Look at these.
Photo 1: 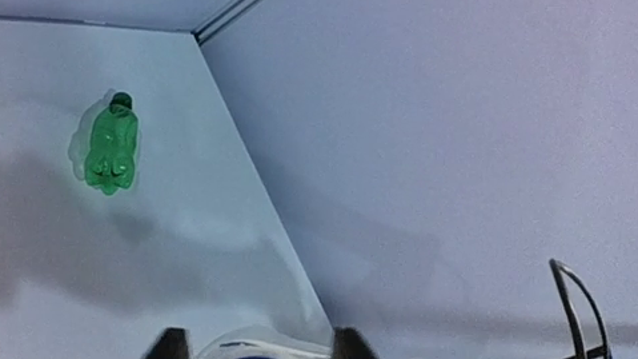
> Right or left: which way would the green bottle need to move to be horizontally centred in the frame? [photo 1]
right
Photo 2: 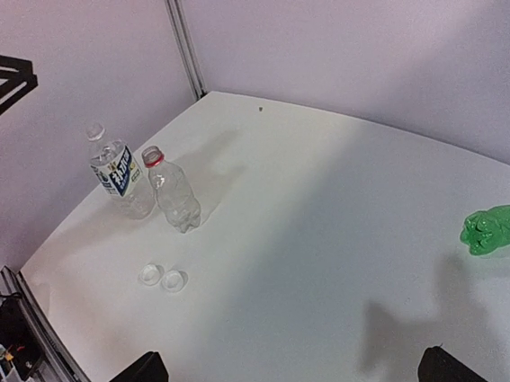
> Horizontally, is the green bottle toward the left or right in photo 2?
right
